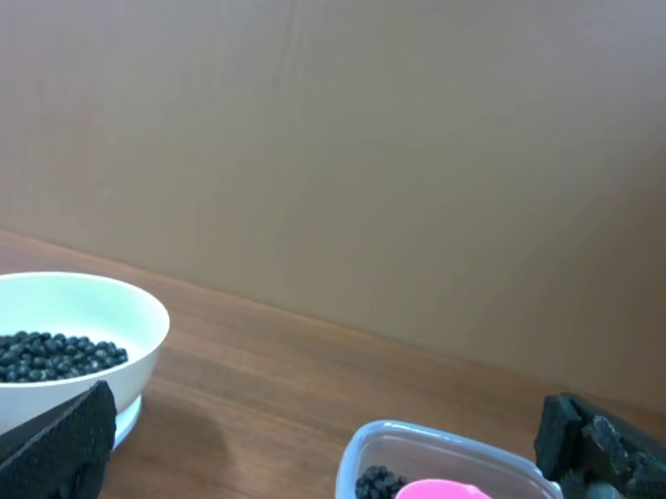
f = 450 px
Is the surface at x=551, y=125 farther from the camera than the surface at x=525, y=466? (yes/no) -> Yes.
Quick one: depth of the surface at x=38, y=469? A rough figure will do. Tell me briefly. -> Approximately 7 centimetres.
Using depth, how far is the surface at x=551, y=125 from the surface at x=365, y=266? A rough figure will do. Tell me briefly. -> ~29 centimetres
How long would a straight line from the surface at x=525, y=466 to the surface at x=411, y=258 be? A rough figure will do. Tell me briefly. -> They're about 32 centimetres apart.
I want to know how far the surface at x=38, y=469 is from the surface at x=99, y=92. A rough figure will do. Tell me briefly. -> The distance is about 68 centimetres.
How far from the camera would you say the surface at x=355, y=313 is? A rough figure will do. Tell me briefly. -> 65 centimetres.
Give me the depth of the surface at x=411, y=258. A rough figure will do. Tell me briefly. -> 61 centimetres or so.
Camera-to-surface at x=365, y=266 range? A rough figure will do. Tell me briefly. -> I'd say 63 centimetres.
